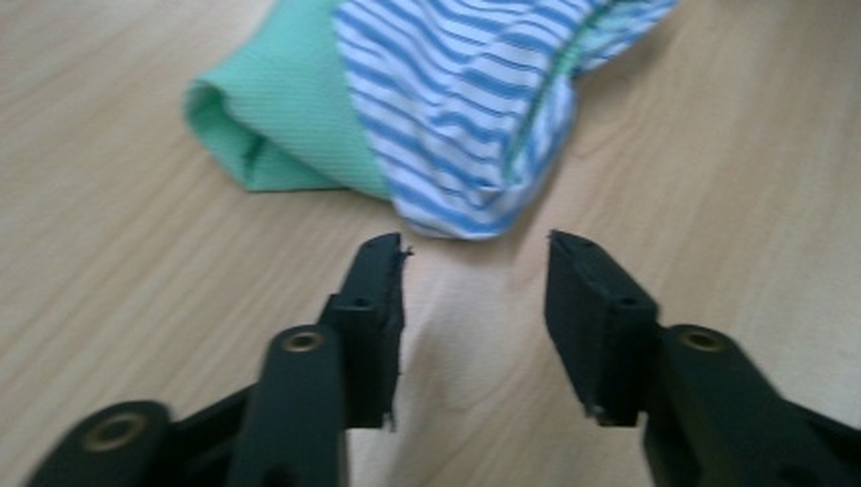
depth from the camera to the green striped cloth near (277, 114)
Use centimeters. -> Roughly 15.2 centimeters.
